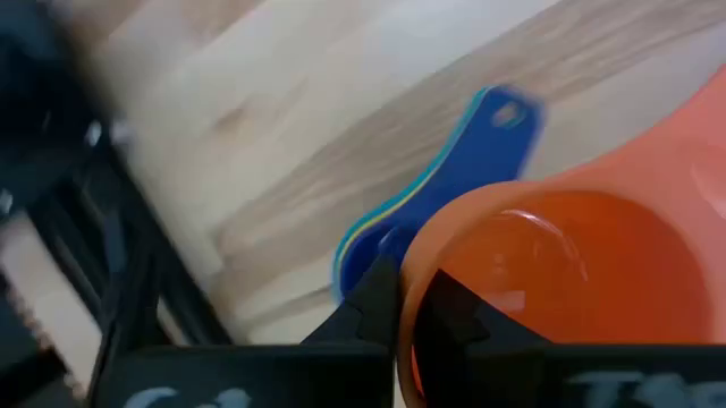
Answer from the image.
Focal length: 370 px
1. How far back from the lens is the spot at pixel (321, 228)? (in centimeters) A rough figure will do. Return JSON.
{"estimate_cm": 25}
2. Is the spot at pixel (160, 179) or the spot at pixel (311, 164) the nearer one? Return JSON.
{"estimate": "spot at pixel (311, 164)"}
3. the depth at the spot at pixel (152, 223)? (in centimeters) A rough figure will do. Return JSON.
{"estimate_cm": 27}
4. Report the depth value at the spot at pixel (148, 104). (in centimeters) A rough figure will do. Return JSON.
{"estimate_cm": 27}
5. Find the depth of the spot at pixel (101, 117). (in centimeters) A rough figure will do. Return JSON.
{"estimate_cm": 25}
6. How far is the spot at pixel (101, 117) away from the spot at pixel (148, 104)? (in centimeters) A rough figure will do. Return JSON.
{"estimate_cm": 3}
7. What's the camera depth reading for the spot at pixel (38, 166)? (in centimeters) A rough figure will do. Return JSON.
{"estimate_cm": 24}
